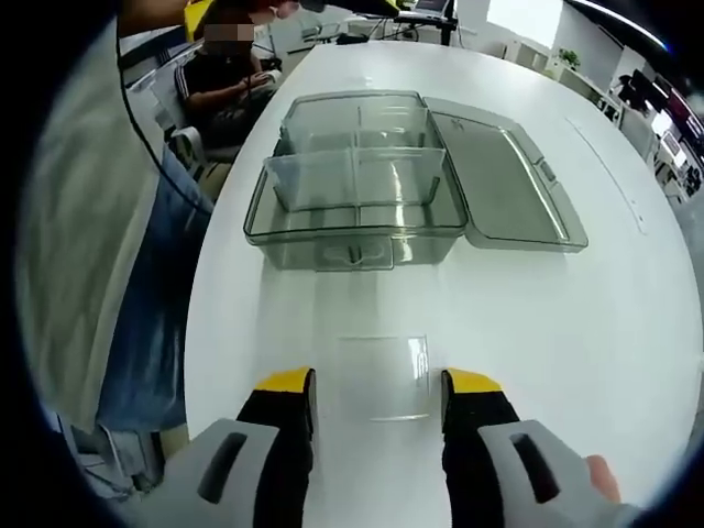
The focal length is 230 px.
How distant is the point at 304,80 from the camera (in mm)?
297

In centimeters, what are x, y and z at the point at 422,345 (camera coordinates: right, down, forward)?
(3.1, 4.5, 12.8)

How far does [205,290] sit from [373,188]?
14.7 cm

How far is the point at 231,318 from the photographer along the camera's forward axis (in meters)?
0.136

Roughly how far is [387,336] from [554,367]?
12.6cm

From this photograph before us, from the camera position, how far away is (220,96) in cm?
64.4

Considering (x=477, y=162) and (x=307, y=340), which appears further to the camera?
(x=477, y=162)

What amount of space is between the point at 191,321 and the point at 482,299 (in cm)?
20.9

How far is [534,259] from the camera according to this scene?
0.149 metres

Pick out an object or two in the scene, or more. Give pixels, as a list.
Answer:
- clear plastic box [352, 209]
- white table [572, 319]
- clear divider [380, 373]

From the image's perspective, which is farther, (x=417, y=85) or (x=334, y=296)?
(x=417, y=85)

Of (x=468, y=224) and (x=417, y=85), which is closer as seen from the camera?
(x=468, y=224)

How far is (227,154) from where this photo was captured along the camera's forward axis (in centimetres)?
78.1

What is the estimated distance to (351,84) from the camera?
0.275 meters

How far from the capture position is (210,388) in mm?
115

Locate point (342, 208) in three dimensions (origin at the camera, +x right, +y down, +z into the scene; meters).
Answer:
(-0.020, -0.044, 0.168)

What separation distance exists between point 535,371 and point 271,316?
0.179 meters

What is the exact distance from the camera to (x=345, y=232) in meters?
0.105
